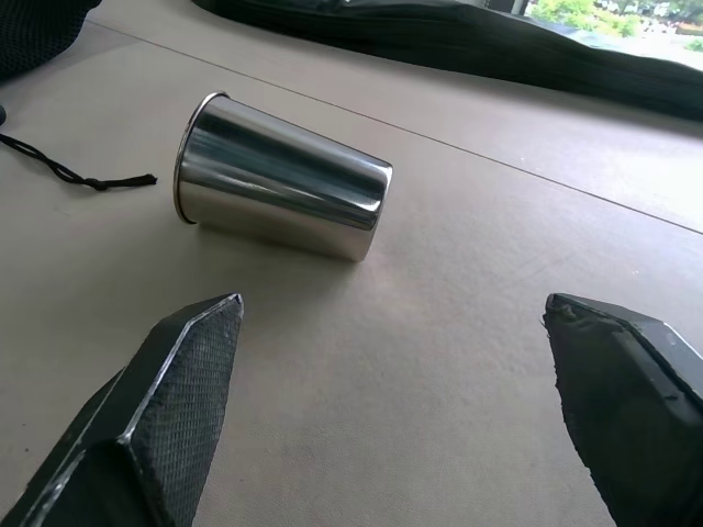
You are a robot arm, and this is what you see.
* **more remote of the spot at pixel [618, 159] and the spot at pixel [119, 214]:** spot at pixel [618, 159]
* **nearer to lens (the spot at pixel [135, 189] / the spot at pixel [510, 165]):** spot at pixel [135, 189]
* **further back: the spot at pixel [567, 369] or the spot at pixel [182, 233]:** spot at pixel [182, 233]
* **measured depth of the spot at pixel [583, 254] (centimetres):** 23
* **Euclidean the spot at pixel [135, 189]–the spot at pixel [119, 214] (centimetres):** 2
* **straight-line distance the spot at pixel [618, 159] to the spot at pixel [567, 369] (centimetres):** 29
* **measured distance the spot at pixel [182, 233] to the spot at pixel [510, 165] (centimetres):** 21
